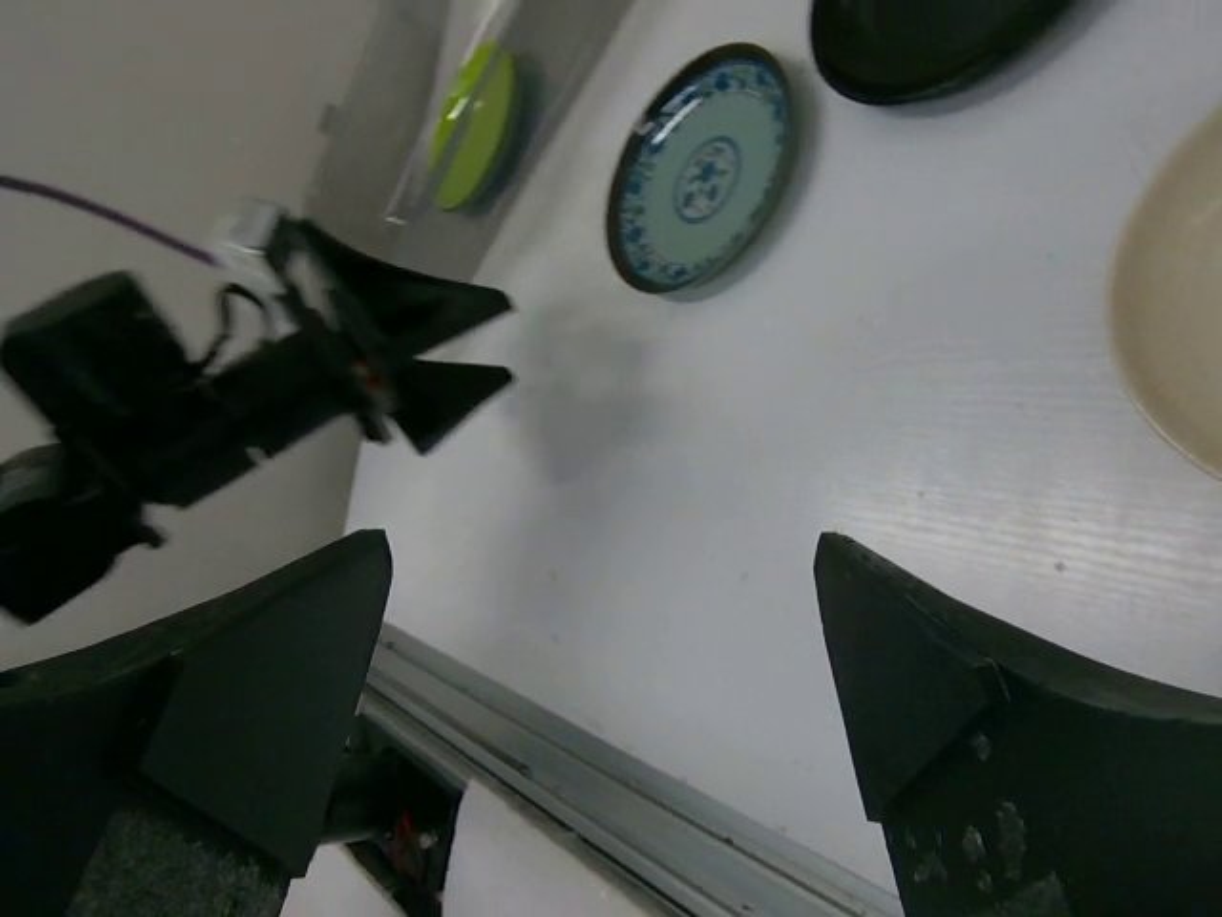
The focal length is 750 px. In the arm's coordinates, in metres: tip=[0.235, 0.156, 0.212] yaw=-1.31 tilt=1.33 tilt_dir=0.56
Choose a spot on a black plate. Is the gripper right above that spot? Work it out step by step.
Black plate: pixel (884, 52)
Going straight down, the gripper lands at: (1034, 616)
Gap right in the picture ≈ -0.021 m
Gap up in the picture ≈ 0.267 m
Picture right, in the arm's axes = (cos(yaw), sin(yaw)) = (cos(-1.31), sin(-1.31)) = (0.258, -0.966)
Picture up, in the arm's axes = (-sin(yaw), cos(yaw)) = (0.966, 0.258)
Move = gap right × picture right + gap up × picture up = -0.021 × (0.258, -0.966) + 0.267 × (0.966, 0.258) = (0.253, 0.089) m
Goal = tip + move = (0.235, 0.156) + (0.253, 0.089) = (0.488, 0.245) m
Length of the move = √(0.253² + 0.089²) = 0.268 m
Lined up (within 0.02 m)? 0.268 ≥ 0.02, so no
